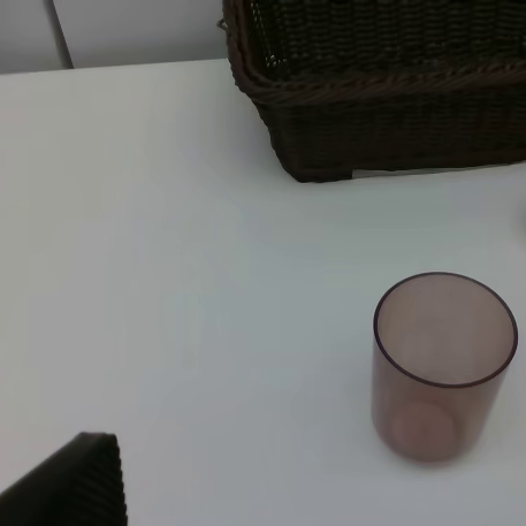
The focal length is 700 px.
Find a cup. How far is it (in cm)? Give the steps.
Position in the image: (443, 365)
Edges: (443, 462), (446, 273)
Span in the image = √((446 - 443)² + (462 - 273)²) = 189 px
Physical span ≈ 10.3 cm
Distance = focal length · physical span / span in the image = 700 · 10.3 / 189 = 38.1 cm
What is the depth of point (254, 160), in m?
0.56
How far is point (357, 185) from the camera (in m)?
0.54
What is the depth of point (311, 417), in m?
0.41
